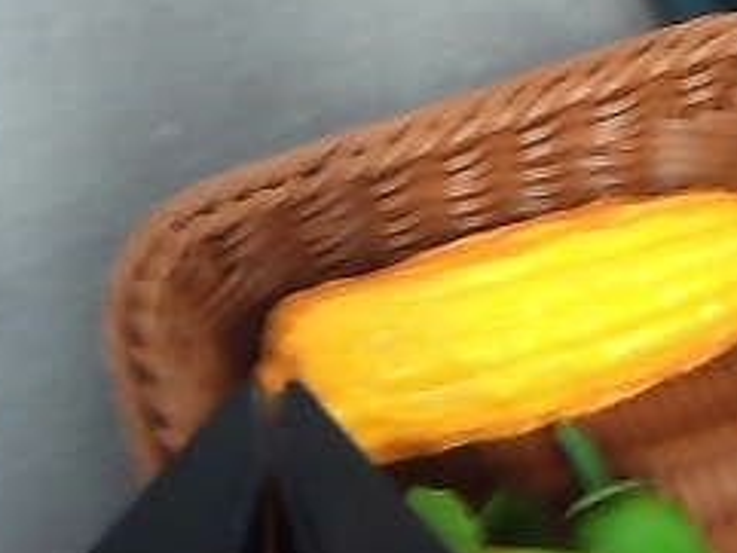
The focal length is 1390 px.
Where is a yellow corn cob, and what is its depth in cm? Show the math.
Pixel: (536, 322)
Opposite edges: (508, 227), (566, 417)
Span in the image = √((566 − 508)² + (417 − 227)²) = 199 px
Physical span ≈ 4.6 cm
Depth = focal length × physical span / span in the image = 1390 × 4.6 / 199 = 32.1 cm
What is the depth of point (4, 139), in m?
0.42
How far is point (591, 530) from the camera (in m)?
0.30
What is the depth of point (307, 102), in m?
0.42
